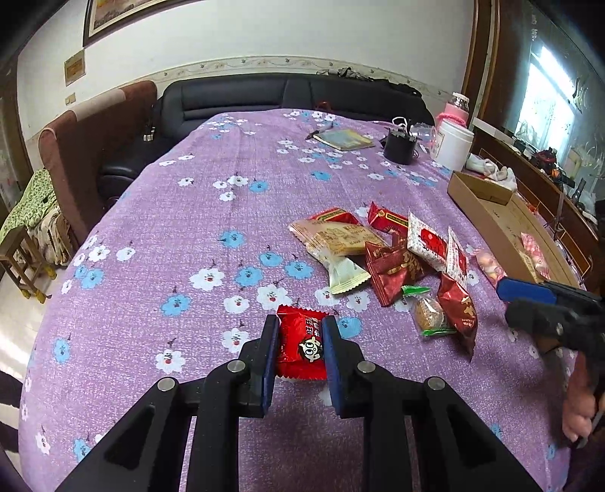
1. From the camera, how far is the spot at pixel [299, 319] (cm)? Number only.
11.6
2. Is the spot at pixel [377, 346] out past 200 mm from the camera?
No
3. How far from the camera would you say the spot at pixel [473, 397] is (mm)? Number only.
118
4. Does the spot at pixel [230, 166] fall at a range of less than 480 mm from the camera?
Yes
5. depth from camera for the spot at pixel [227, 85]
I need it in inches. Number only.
42.4
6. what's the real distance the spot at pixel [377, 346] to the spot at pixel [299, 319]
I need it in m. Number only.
0.074
